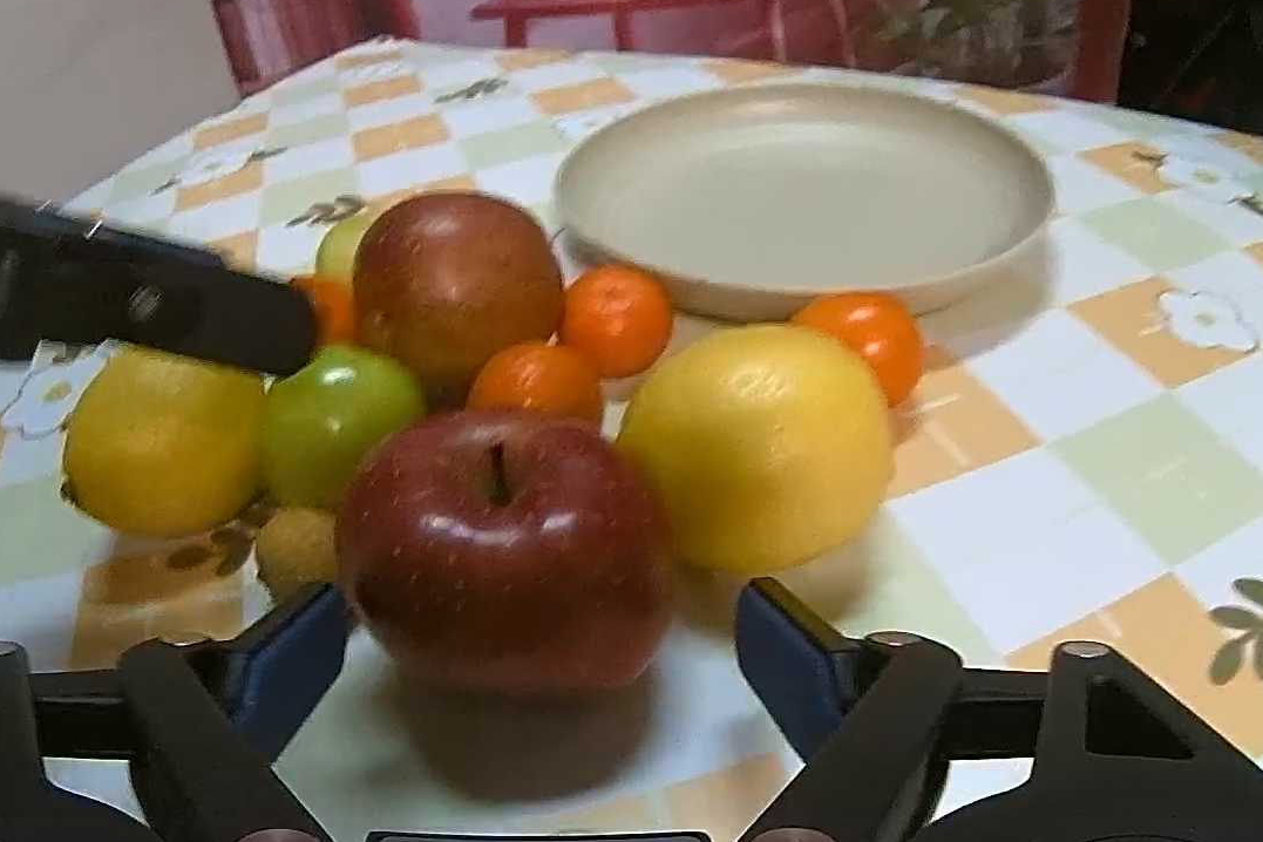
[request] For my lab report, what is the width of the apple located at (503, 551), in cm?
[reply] 6.4
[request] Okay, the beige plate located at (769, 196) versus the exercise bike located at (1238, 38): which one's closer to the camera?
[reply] beige plate
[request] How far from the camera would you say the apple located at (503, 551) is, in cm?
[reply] 15.3
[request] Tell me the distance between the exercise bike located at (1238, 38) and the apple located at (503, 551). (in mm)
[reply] 1354
